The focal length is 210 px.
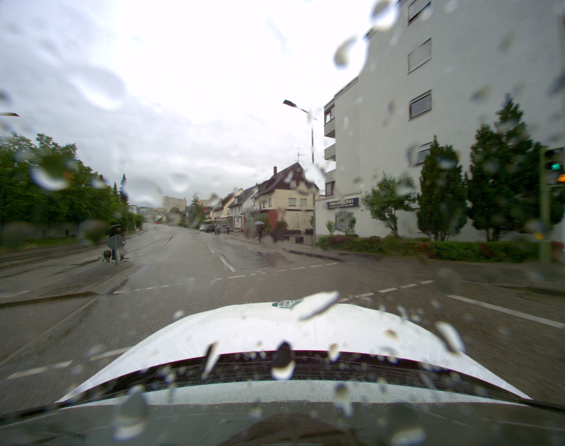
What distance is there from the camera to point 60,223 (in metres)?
25.3

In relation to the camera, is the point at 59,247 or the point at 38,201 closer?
the point at 38,201

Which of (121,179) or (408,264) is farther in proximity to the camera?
(121,179)

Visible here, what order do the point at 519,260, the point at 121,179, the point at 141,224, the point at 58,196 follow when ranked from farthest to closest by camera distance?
the point at 141,224 → the point at 121,179 → the point at 58,196 → the point at 519,260

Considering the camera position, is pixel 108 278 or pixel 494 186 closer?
pixel 108 278

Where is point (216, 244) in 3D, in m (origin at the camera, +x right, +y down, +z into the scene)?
(-5.78, 1.82, 17.58)

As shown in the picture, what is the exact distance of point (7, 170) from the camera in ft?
56.2

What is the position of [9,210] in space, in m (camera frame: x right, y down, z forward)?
(-21.08, -0.84, 16.08)

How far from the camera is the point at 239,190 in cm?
6189

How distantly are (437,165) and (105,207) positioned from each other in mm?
40982

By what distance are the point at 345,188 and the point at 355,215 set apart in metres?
5.60

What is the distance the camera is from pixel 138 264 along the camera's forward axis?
29.3 ft

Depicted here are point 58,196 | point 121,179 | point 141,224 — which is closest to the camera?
point 58,196

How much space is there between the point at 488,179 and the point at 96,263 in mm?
16987

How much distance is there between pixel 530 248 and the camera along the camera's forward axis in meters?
6.83

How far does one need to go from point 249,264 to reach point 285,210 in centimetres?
1990

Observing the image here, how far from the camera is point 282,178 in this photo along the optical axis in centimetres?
3078

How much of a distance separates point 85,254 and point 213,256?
1051 cm

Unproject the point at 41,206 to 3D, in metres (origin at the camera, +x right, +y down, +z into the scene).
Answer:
(-22.06, -1.36, 19.02)

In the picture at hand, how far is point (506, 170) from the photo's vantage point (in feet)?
24.1

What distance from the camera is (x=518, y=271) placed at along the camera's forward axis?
5.67 meters

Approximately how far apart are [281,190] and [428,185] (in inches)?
942

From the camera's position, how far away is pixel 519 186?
698 centimetres
